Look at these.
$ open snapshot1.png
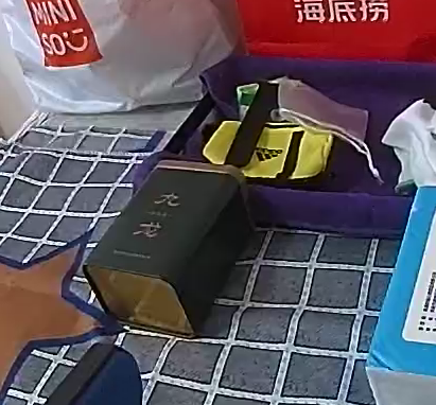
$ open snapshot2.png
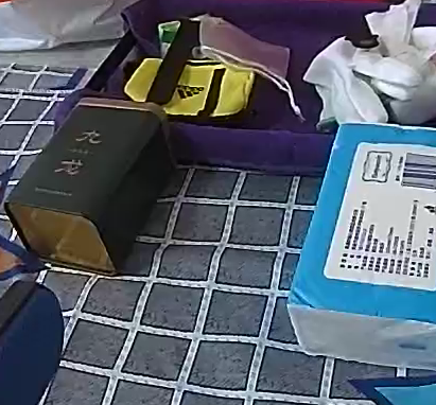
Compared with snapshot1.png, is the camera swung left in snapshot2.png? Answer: no
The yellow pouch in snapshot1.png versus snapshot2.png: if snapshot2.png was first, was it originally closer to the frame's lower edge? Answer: no
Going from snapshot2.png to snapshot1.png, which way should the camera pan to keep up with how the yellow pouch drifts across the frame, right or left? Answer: right
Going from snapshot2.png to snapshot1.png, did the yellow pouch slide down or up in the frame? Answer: down
